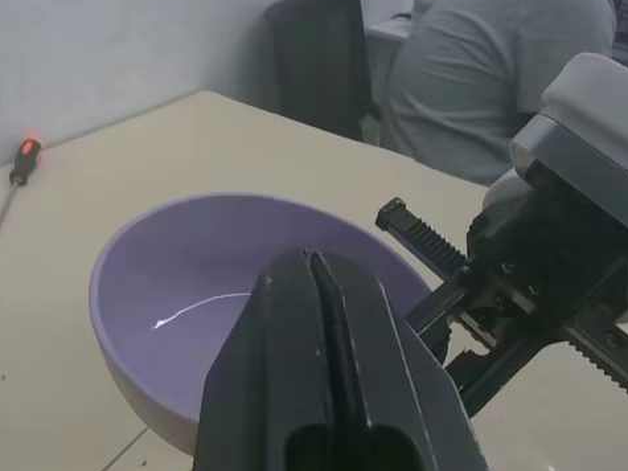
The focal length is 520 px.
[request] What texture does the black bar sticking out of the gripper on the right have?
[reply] Ridged, with a row of teeth.
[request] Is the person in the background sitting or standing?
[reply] Sitting.
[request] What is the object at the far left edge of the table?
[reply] It is a screwdriver with a black and red handle.
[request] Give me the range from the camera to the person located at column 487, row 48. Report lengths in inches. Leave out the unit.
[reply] 34.0
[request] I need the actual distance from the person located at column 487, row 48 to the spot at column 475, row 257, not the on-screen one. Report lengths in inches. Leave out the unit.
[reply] 31.8
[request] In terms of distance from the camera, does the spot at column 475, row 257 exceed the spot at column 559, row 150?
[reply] yes
